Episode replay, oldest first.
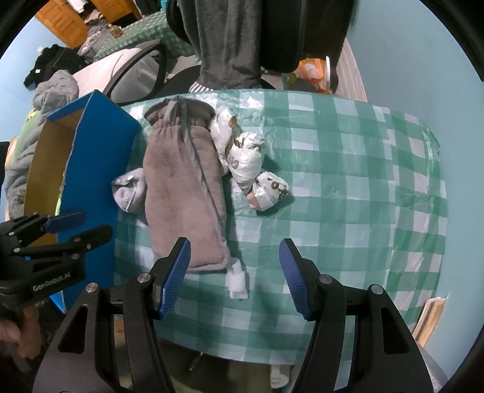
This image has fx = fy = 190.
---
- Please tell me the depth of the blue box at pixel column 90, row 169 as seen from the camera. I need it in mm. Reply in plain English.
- The blue box at pixel column 90, row 169 sits about 190 millimeters away.
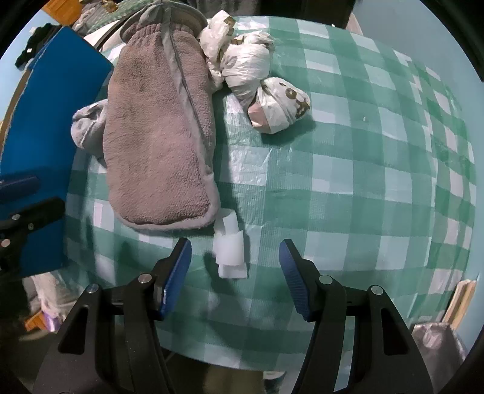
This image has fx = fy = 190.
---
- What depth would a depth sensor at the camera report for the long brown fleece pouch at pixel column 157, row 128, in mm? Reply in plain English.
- Roughly 123 millimeters.
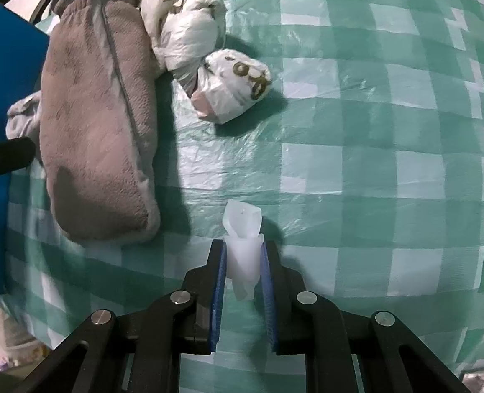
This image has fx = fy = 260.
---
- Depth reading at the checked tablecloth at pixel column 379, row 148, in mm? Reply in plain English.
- The depth is 135 millimeters.
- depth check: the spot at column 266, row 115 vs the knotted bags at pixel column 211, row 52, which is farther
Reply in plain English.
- My answer is the spot at column 266, row 115.
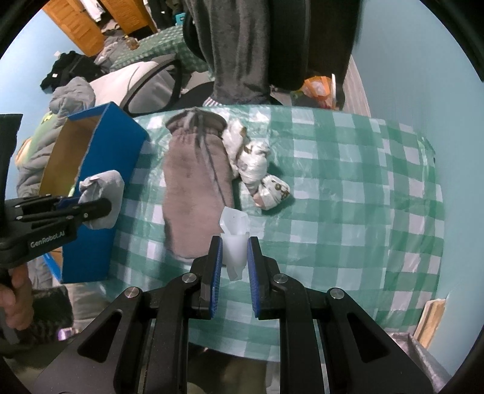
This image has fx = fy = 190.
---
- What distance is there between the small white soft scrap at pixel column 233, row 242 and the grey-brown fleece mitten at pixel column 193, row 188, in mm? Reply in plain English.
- Estimated: 137 millimeters.
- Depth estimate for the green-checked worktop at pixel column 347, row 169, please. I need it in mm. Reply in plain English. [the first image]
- 203 millimeters.
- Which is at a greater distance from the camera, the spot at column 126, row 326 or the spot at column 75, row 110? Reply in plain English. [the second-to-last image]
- The farther one is the spot at column 75, row 110.
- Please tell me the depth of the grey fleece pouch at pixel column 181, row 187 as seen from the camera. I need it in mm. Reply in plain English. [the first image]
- 207 millimeters.
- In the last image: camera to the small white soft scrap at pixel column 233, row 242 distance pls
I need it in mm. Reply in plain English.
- Looks like 121 millimeters.
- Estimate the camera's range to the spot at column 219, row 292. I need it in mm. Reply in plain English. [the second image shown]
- That's 137 millimeters.
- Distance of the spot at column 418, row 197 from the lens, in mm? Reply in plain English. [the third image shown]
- Roughly 129 millimeters from the viewpoint.
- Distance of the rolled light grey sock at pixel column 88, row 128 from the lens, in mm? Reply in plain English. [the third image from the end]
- Somewhere near 125 millimeters.
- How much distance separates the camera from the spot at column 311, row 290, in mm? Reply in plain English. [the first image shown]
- 70 millimeters or so.
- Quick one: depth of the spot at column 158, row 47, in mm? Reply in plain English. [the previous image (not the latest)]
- About 147 millimeters from the camera.
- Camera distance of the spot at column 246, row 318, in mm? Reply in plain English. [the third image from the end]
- Depth: 132 millimeters.
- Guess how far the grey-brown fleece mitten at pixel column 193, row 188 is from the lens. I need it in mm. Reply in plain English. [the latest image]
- 240 millimeters from the camera.
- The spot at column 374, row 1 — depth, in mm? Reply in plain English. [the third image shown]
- Its depth is about 136 millimeters.
